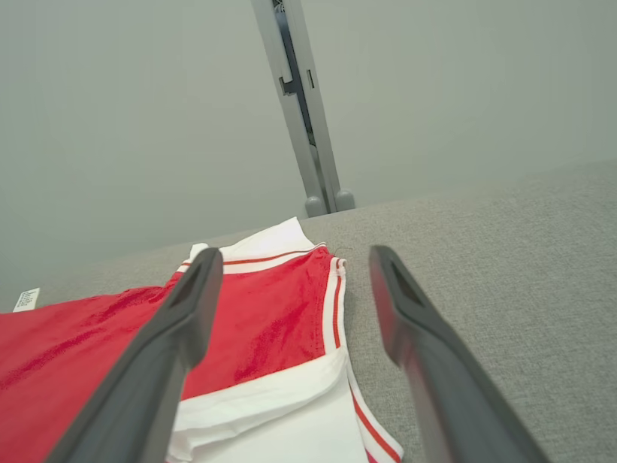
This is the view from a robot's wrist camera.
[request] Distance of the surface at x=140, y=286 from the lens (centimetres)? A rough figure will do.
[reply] 41
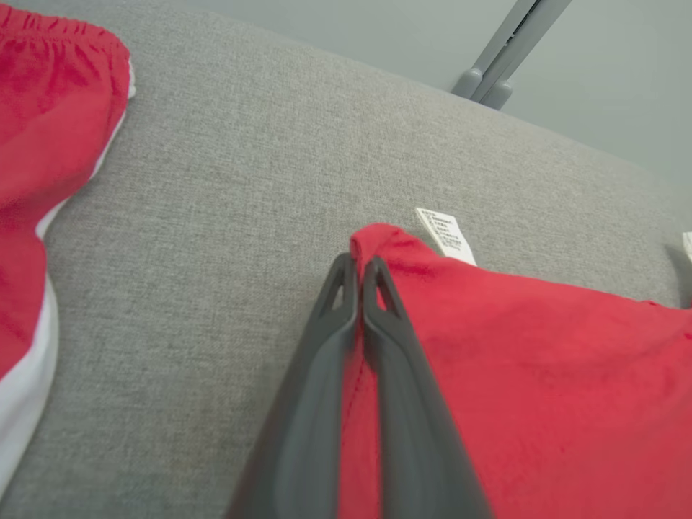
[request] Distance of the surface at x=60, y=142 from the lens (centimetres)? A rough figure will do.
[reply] 12
